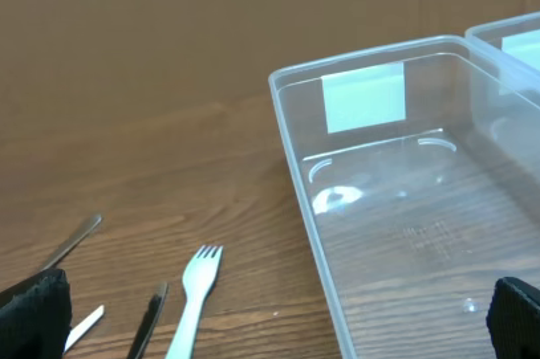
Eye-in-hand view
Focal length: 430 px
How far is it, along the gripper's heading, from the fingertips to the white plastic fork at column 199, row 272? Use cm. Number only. 17.7
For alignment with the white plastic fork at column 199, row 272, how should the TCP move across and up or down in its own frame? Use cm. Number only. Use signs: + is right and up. [-6.2, -16.2]
